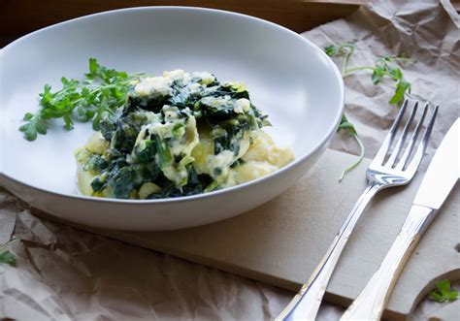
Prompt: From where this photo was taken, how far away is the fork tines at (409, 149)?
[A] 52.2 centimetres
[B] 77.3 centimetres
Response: A

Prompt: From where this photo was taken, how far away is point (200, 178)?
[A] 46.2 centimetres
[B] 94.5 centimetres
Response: A

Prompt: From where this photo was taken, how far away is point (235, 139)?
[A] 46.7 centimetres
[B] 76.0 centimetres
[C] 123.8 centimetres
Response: A

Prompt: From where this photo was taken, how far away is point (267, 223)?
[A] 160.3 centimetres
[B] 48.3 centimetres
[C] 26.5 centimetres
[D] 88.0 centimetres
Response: B

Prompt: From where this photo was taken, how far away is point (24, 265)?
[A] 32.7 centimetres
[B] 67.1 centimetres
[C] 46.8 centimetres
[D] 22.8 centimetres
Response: C

